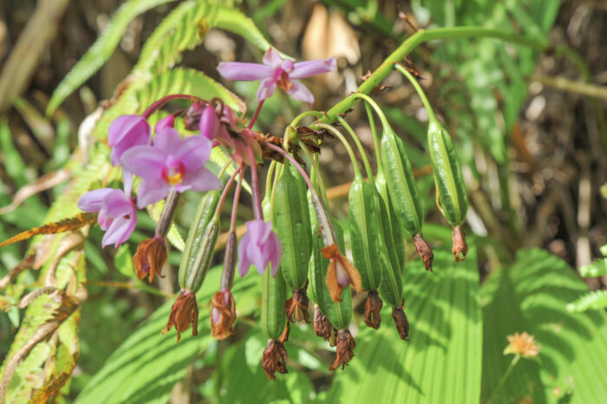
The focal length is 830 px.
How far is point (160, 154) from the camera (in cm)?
21.8
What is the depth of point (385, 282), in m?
0.251
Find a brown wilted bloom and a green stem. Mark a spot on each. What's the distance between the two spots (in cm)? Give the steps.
Brown wilted bloom: at (340, 272), depth ~ 22.7 cm
Green stem: at (359, 149), depth ~ 24.9 cm
Difference across the image ~ 3.6 cm
Depth difference = 24.9 - 22.7 = 2.2 cm
Straight-line distance = sqrt(difference across the image**2 + depth difference**2) = sqrt(3.6**2 + 2.2**2) = 4.2 cm
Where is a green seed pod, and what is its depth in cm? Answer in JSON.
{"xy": [293, 227], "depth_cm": 24.1}
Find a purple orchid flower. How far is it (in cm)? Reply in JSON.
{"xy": [277, 74], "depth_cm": 24.2}
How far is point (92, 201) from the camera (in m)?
0.238
